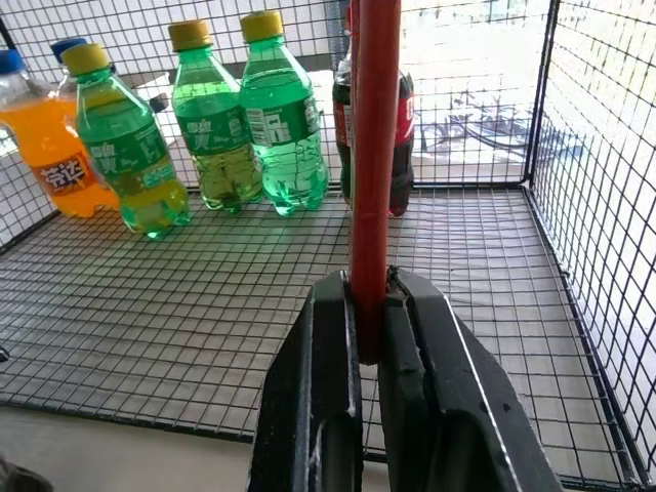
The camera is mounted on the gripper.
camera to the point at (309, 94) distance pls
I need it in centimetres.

Close to 31.9 centimetres.

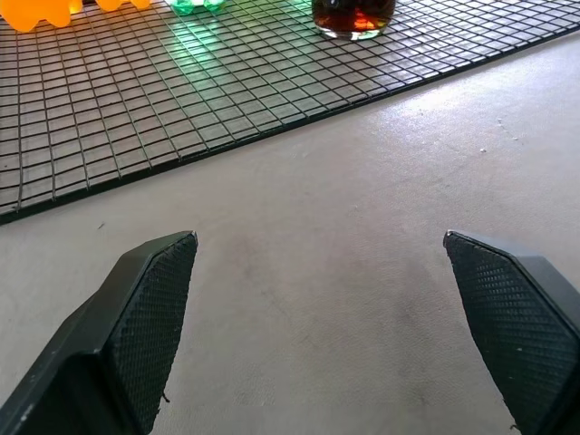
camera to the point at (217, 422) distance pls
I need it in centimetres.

Close to 9.7 centimetres.

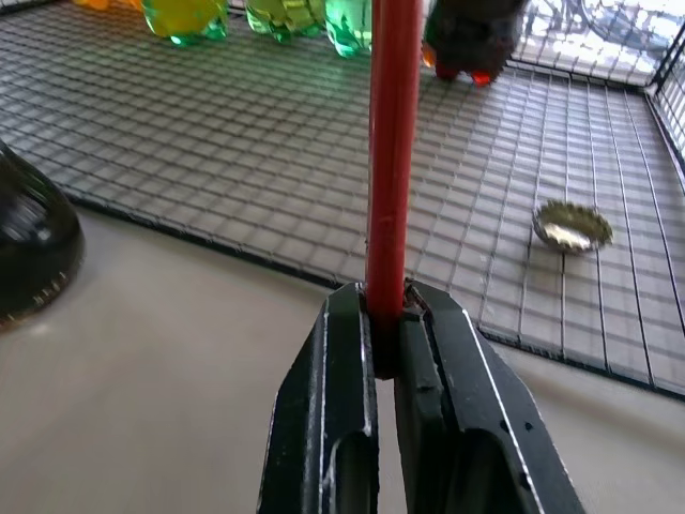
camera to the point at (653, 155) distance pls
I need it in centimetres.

Close to 22.7 centimetres.

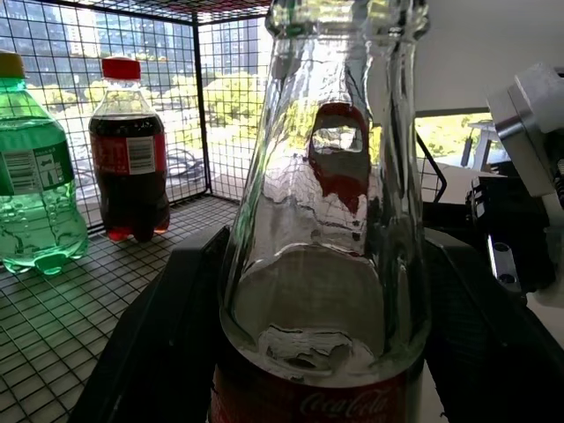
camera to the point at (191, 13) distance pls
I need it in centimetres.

Close to 35.7 centimetres.

